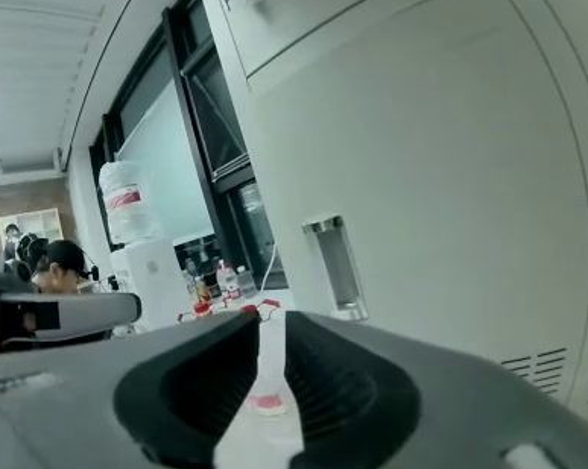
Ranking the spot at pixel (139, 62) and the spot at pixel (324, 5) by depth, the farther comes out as the spot at pixel (139, 62).
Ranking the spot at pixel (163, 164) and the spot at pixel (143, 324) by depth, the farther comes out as the spot at pixel (163, 164).
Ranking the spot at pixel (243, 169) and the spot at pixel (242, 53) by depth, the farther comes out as the spot at pixel (243, 169).
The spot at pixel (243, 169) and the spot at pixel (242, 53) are 100.7 centimeters apart.
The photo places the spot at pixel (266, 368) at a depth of 69.4 centimeters.
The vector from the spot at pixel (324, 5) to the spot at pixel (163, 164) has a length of 196.6 centimeters.
